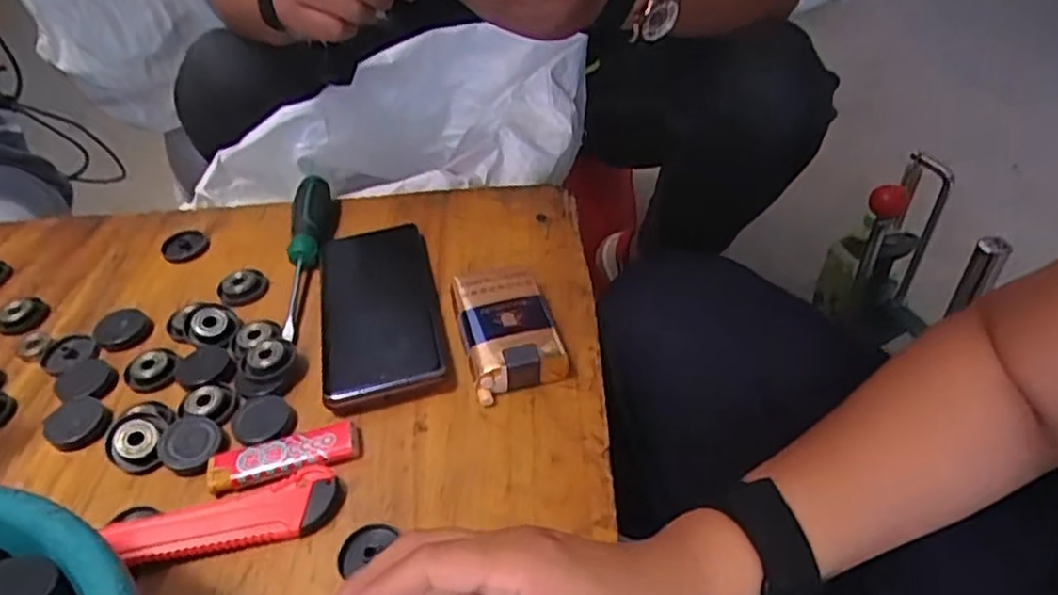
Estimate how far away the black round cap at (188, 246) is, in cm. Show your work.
Edges: (163, 257), (207, 236)
Actual span across the line of sight ≈ 3.8 cm
Span in the image = sqrt((207 - 163)^2 + (257 - 236)^2) = 49 px
Focal length ≈ 720 px
Distance from the camera = focal length * actual span / span in the image = 720 * 3.8 / 49 = 55.8 cm
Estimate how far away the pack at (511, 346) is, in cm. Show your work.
Edges: (496, 270), (528, 388)
Actual span across the line of sight ≈ 7.5 cm
Span in the image = sqrt((528 - 496)^2 + (388 - 270)^2) = 122 px
Distance from the camera = focal length * actual span / span in the image = 720 * 7.5 / 122 = 44.3 cm
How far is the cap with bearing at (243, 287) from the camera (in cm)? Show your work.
Edges: (217, 286), (269, 286)
Actual span across the line of sight ≈ 3.6 cm
Span in the image = 269 - 217 = 52 px
Distance from the camera = focal length * actual span / span in the image = 720 * 3.6 / 52 = 49.8 cm
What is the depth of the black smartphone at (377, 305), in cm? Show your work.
Edges: (385, 228), (385, 398)
Actual span across the line of sight ≈ 11.3 cm
Span in the image = 398 - 228 = 170 px
Distance from the camera = focal length * actual span / span in the image = 720 * 11.3 / 170 = 47.9 cm
